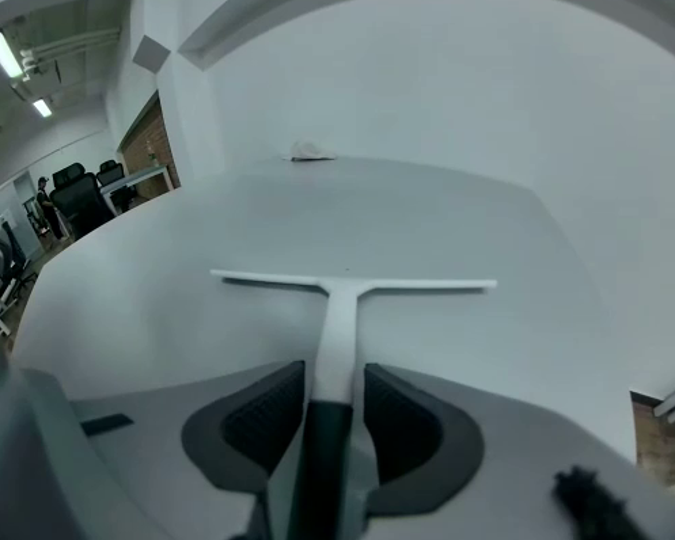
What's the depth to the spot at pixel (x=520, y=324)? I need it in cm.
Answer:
13.5
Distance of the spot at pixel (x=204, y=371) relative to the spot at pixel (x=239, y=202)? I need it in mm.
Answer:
341
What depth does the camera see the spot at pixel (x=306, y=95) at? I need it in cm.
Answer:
63.9
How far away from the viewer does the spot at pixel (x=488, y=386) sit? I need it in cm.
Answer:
10.4
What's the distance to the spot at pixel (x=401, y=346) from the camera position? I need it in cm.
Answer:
13.3
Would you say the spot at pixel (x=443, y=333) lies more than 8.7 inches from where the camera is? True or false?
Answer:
False
